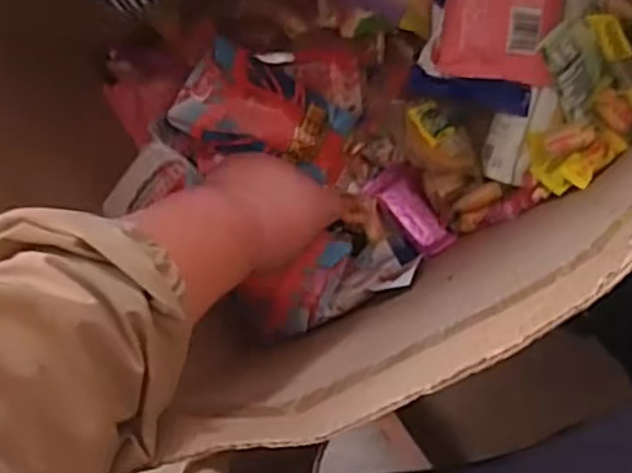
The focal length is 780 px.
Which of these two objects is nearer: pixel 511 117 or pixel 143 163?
pixel 143 163

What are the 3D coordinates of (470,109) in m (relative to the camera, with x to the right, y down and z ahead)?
(0.147, -0.121, 0.728)

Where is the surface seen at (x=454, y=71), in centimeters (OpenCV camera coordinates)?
(12.1, -14.4, 66.7)

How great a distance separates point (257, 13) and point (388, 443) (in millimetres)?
445

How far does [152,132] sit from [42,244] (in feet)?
1.37

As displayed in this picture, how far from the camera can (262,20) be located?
0.79 m

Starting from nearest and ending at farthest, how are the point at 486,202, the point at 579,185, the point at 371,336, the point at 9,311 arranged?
1. the point at 9,311
2. the point at 371,336
3. the point at 579,185
4. the point at 486,202

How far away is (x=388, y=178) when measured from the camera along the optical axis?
752 mm

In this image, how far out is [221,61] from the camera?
0.74 metres

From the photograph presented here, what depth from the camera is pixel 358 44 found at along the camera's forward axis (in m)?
0.77

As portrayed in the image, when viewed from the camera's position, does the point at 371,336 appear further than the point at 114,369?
Yes

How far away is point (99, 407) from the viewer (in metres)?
0.34

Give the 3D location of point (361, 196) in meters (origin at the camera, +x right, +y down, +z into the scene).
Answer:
(0.045, -0.039, 0.751)

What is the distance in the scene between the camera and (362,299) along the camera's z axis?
0.68m

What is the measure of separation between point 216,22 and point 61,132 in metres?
0.21

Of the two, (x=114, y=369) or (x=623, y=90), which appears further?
(x=623, y=90)

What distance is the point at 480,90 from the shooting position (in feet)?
2.26

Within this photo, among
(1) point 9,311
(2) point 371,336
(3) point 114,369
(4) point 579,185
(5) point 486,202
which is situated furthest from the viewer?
(5) point 486,202

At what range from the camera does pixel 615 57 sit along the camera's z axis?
2.055 feet

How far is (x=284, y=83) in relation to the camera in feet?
2.49

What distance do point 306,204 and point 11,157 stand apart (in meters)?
0.20

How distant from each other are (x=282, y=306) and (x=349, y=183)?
0.17 metres

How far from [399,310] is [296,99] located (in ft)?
0.84
